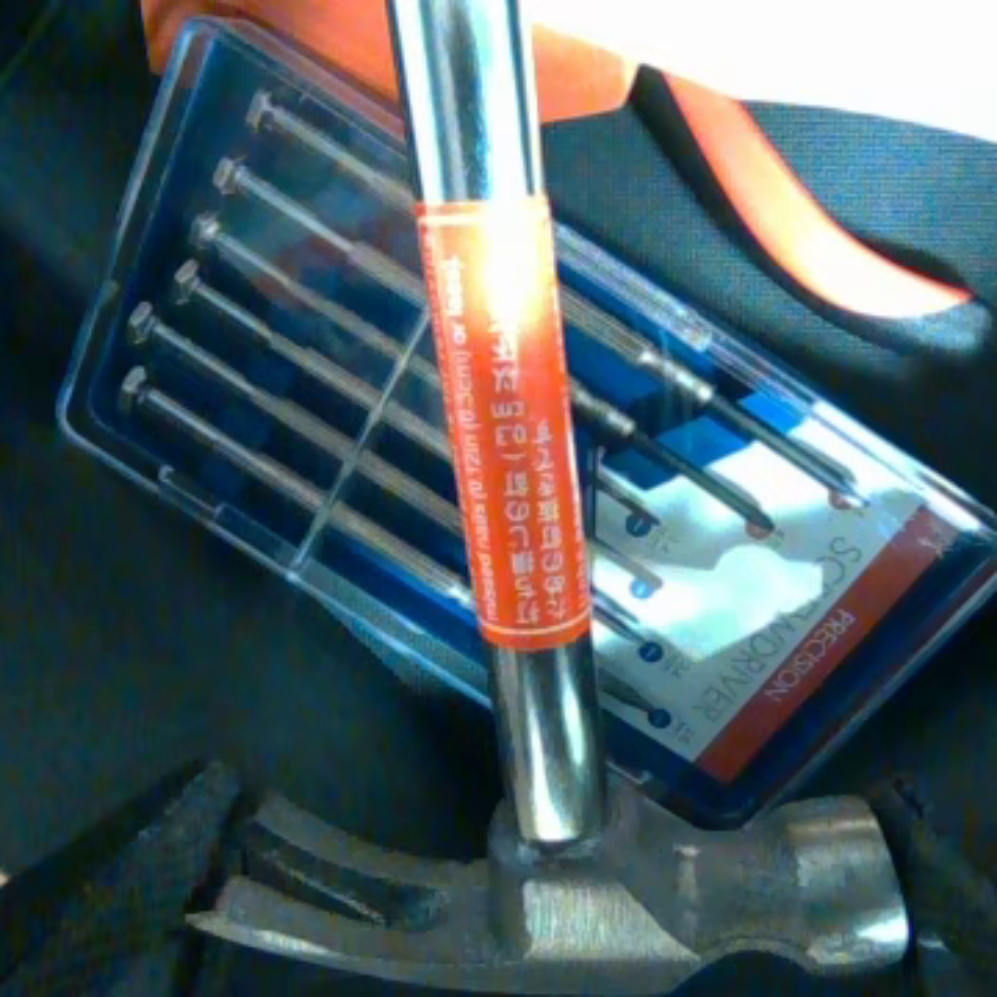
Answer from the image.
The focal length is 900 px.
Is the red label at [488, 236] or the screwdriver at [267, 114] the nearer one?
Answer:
red label
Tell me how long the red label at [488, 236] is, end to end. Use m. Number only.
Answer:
0.04
